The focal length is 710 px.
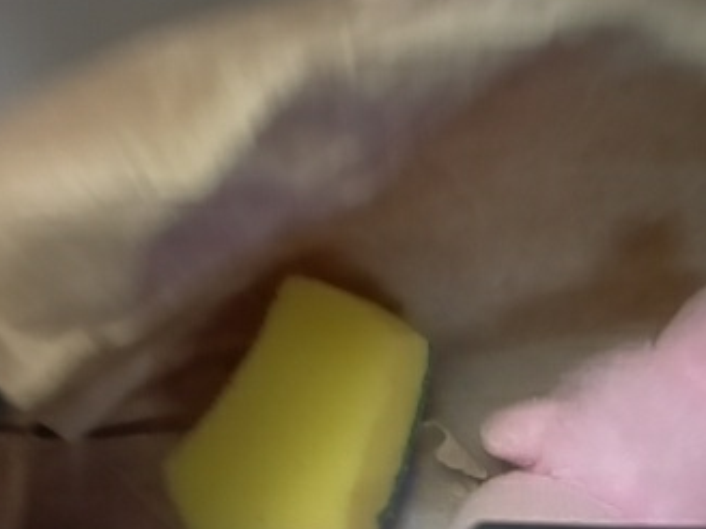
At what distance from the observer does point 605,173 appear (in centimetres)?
13.7

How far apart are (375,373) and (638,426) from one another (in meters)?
0.051

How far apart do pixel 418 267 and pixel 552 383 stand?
0.038 metres

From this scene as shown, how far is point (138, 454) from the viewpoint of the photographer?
0.527 feet

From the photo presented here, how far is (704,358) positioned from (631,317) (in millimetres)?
20

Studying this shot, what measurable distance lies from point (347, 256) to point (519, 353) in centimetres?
4.3

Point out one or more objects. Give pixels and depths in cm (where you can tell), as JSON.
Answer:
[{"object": "pink plush toy", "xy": [668, 418], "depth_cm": 12.8}, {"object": "sponge", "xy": [300, 426]}]

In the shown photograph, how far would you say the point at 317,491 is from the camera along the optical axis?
0.438 ft

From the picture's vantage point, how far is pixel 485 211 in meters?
0.145

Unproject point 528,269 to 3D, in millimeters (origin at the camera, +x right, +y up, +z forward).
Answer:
(37, -1, 152)

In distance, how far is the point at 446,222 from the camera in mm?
148

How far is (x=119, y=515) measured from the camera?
15.8 cm

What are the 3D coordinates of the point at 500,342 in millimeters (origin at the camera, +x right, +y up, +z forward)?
(33, -17, 157)

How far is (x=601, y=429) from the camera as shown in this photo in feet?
0.421

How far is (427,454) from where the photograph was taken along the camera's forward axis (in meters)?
0.149
